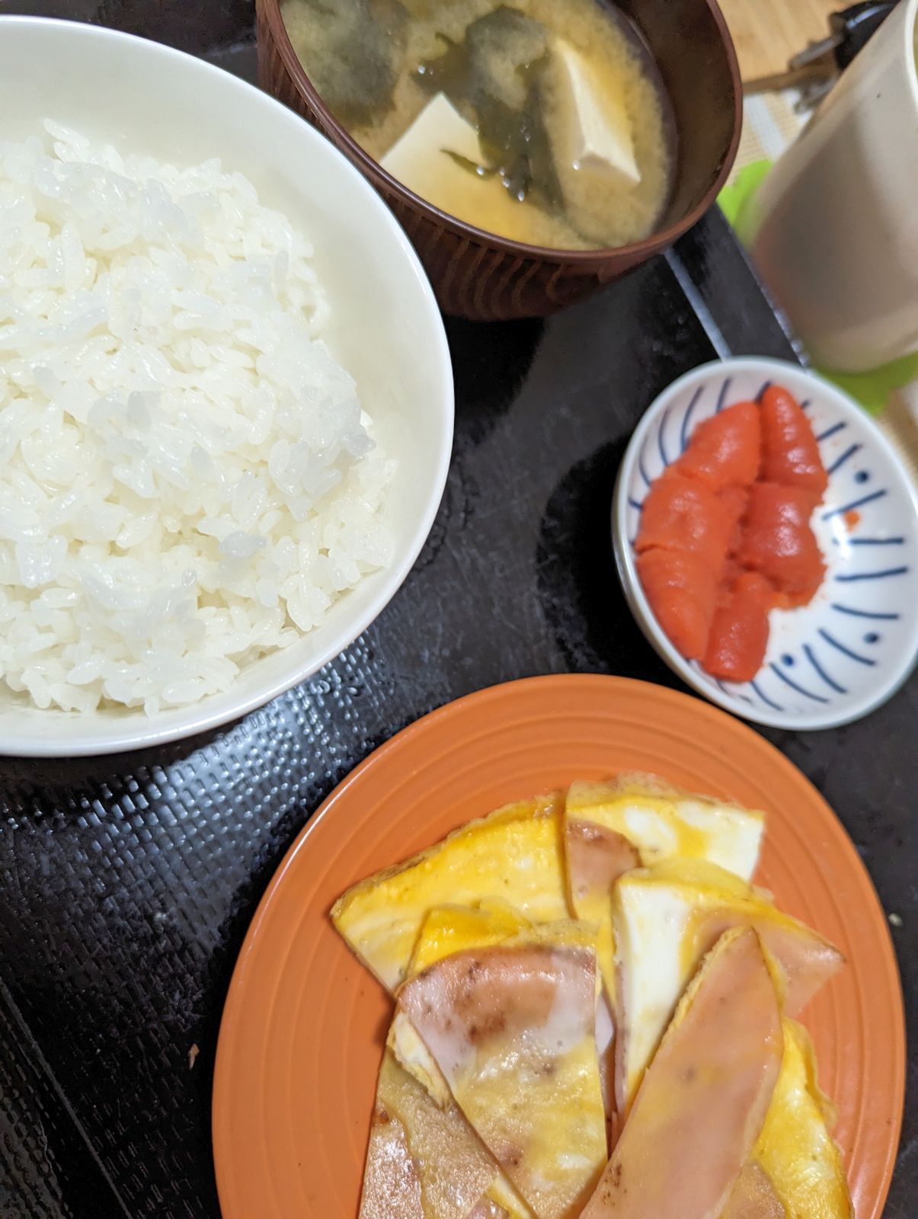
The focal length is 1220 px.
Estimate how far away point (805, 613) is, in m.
0.308
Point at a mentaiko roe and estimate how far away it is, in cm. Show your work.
Position in the image: (733, 534)
Edge pixels: (701, 663), (772, 388)
Size in pixels = sqrt((772 - 701)^2 + (663 - 388)^2) = 284 px
Actual size ≈ 6.9 cm
Depth = focal length * actual size / size in pixels = 1220 * 6.9 / 284 = 29.6 cm
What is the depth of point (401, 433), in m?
0.239
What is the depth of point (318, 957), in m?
0.250
